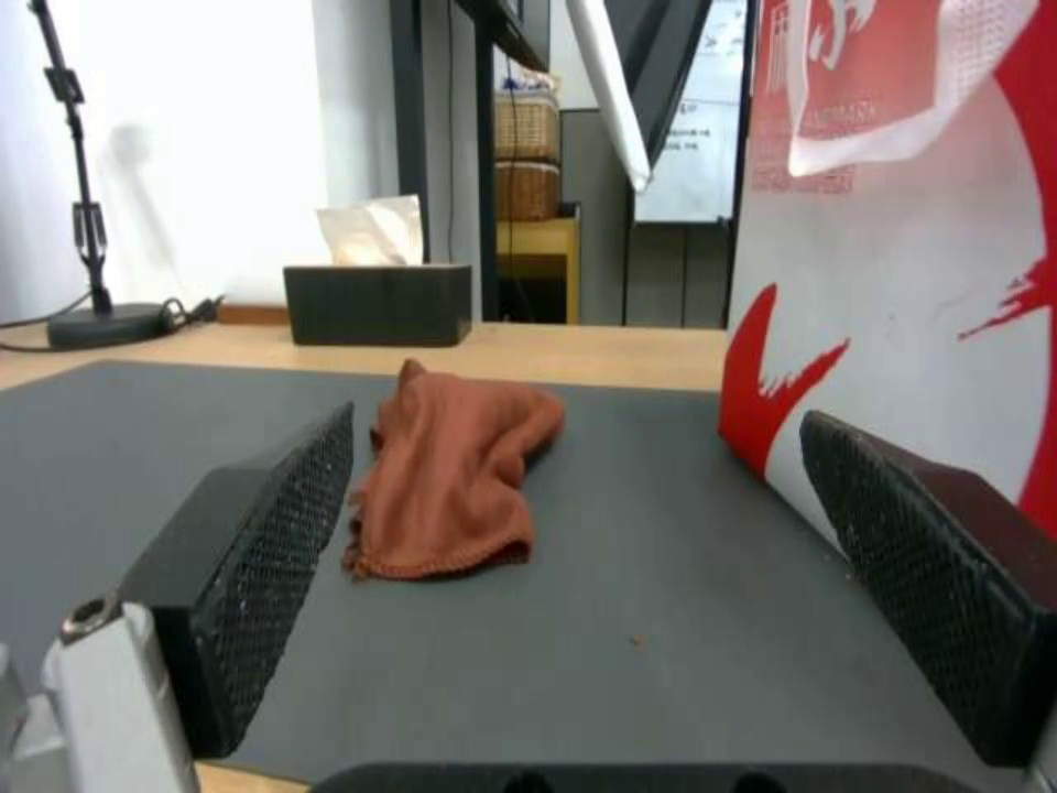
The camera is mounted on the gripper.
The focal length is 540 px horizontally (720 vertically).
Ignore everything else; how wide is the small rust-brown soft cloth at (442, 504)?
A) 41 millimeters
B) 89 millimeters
B
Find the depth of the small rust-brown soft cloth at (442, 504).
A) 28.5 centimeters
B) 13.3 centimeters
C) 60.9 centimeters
A
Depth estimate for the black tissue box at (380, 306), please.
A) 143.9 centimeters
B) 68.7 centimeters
B
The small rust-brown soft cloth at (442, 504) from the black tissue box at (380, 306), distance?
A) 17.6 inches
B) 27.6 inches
A
